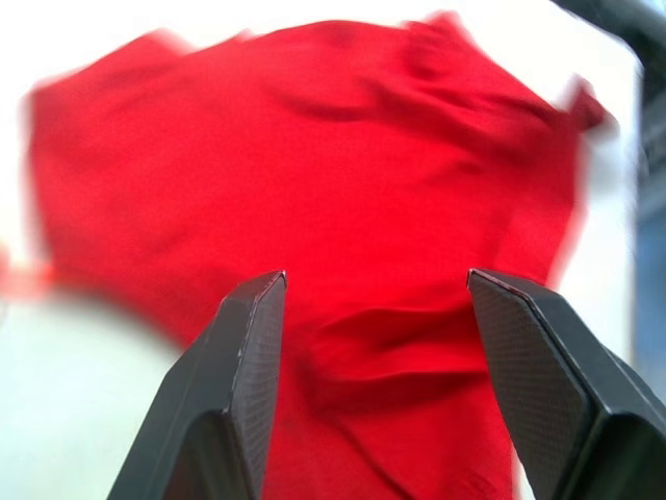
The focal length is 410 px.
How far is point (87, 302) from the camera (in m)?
0.16
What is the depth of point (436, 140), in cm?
27.1
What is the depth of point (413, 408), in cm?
15.7
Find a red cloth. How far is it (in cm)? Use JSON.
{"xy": [368, 160], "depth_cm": 24.6}
